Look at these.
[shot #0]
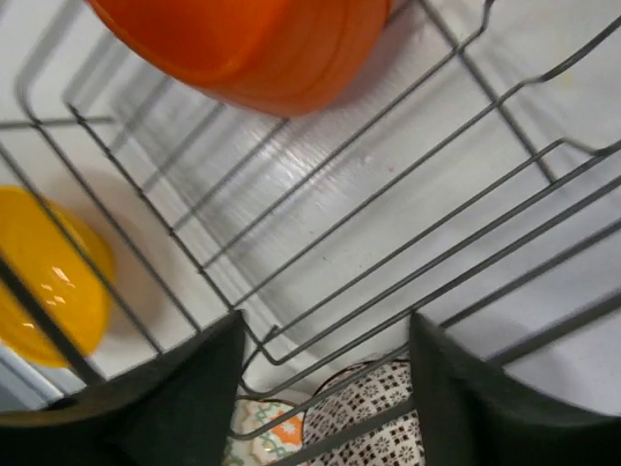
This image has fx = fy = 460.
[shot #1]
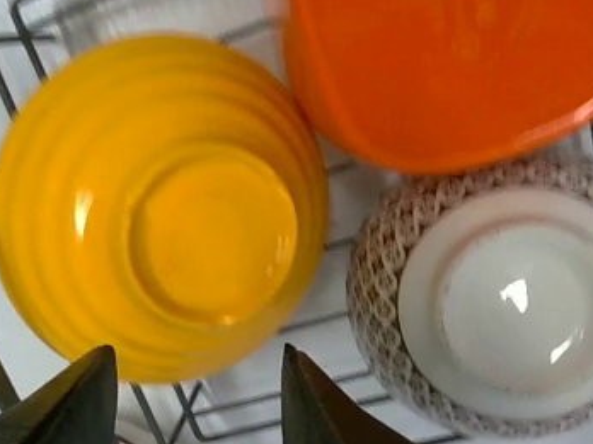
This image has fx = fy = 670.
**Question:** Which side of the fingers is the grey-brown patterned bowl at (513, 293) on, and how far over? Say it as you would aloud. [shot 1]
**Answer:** nine centimetres right

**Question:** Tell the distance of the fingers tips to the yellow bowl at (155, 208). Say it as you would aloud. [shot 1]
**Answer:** six centimetres

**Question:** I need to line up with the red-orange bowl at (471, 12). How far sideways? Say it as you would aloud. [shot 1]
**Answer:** seven centimetres right

